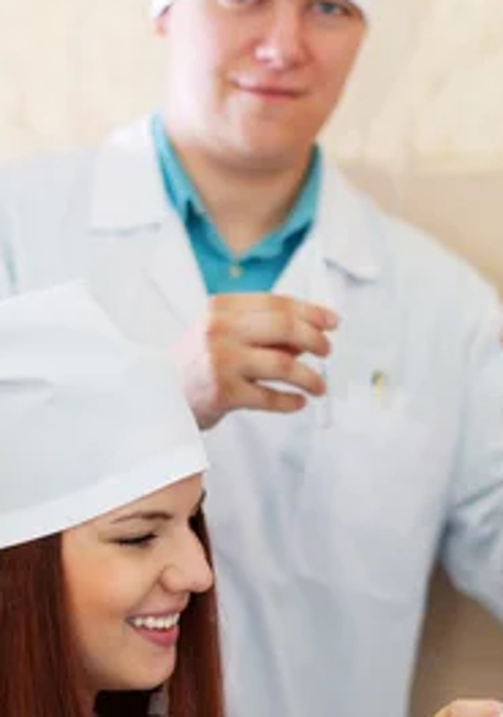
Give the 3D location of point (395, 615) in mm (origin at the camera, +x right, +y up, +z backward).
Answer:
(174, -310, -2381)

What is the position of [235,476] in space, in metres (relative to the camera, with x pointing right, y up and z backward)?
(-0.02, -0.14, -2.36)

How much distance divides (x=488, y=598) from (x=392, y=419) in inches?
10.1

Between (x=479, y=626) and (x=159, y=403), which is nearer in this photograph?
(x=159, y=403)

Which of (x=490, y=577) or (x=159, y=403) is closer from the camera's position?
(x=159, y=403)

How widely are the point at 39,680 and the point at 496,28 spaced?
1204mm

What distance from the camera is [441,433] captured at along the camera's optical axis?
2385mm

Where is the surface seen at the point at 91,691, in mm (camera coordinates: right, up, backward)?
(-142, -294, -1752)

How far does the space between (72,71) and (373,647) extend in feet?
2.86

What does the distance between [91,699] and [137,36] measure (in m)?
1.15

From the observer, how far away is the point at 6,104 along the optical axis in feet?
8.81

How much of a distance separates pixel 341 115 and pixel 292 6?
0.87 feet

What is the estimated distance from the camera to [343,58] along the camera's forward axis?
2.38 metres

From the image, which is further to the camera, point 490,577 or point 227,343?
point 490,577

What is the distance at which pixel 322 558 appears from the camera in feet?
7.75

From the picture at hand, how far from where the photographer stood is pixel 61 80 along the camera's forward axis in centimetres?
267

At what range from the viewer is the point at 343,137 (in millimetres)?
2585

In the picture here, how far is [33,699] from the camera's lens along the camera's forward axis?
1.65m

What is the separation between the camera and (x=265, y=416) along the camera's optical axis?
7.77 feet

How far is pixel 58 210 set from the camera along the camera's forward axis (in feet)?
8.08

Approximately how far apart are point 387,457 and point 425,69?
52 centimetres
